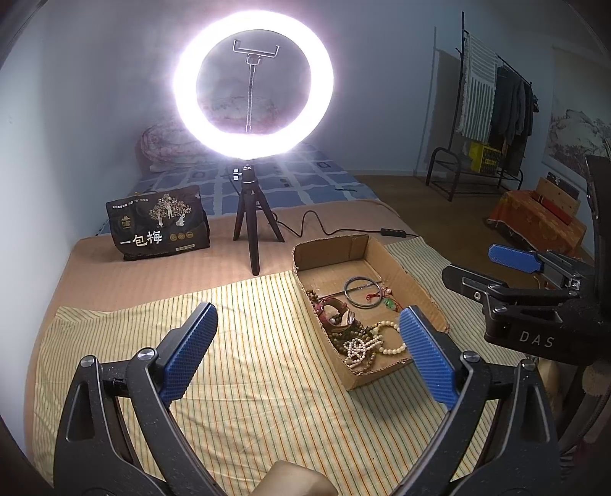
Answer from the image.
Q: How far into the scene is point column 228, row 347, counting from the camera, in cm?
A: I'd estimate 30.8 centimetres.
Q: how far is it point column 293, row 51 to point column 493, row 299
I need it in cm.
A: Roughly 38.0 centimetres.
Q: does point column 222, row 85 exceed 60 centimetres in distance from the camera
Return a boolean.
A: True
